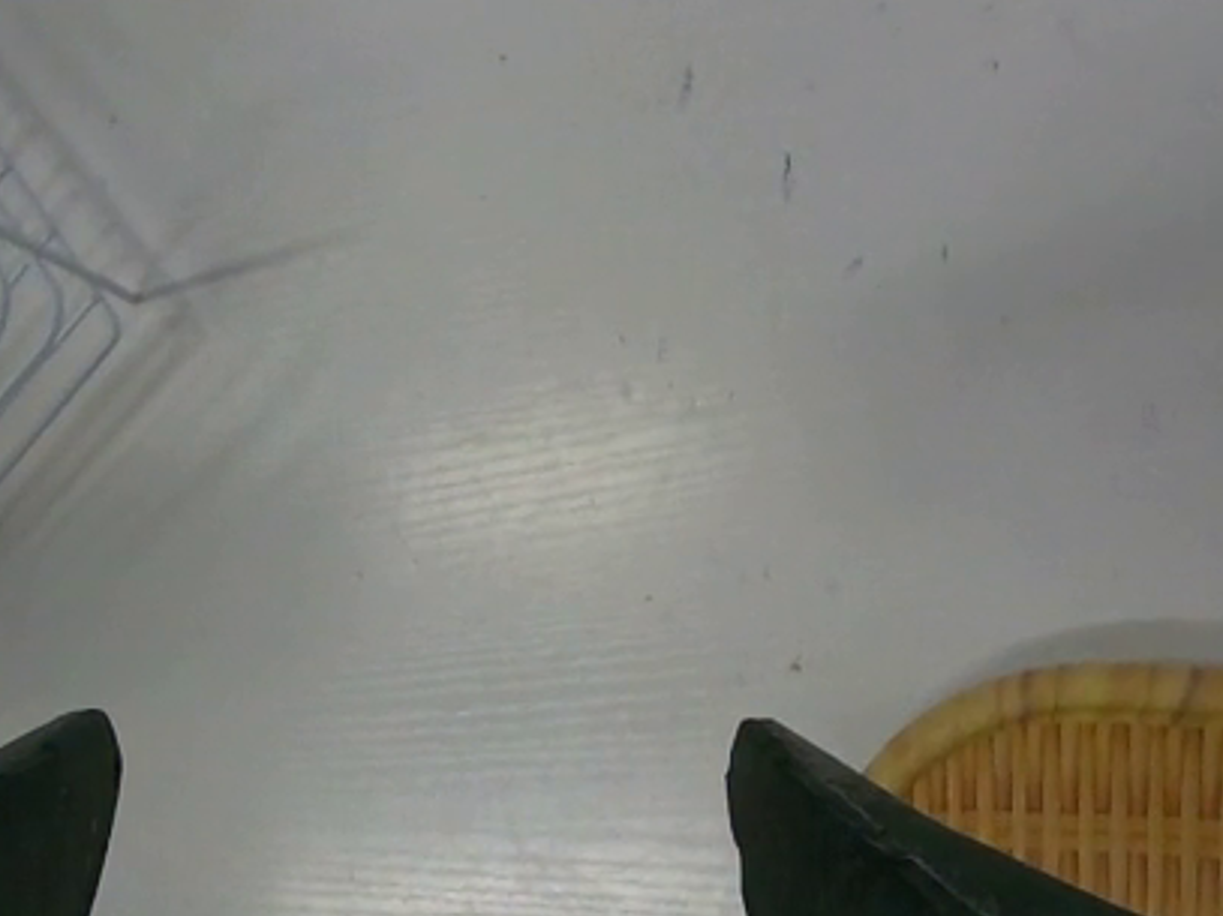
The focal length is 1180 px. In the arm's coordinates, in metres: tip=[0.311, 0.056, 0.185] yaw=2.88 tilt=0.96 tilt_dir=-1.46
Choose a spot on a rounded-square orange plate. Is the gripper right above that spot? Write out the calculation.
Rounded-square orange plate: pixel (1188, 818)
Going straight down, the gripper lands at: (754, 666)
Offset right in the picture: about 0.095 m
Offset up in the picture: about -0.029 m
Picture right, in the arm's axes = (cos(yaw), sin(yaw)) = (cos(2.88), sin(2.88)) = (-0.966, 0.259)
Picture up, in the arm's axes = (-sin(yaw), cos(yaw)) = (-0.259, -0.966)
Move = offset right * picture right + offset up * picture up = 0.095 * (-0.966, 0.259) + (-0.029) * (-0.259, -0.966) = (-0.084, 0.053) m
Target = tip + move = (0.311, 0.056) + (-0.084, 0.053) = (0.227, 0.109) m
Length of the move = sqrt((-0.084)^2 + 0.053^2) = 0.099 m
Lined up (within 0.02 m)? 0.099 >= 0.02, so no
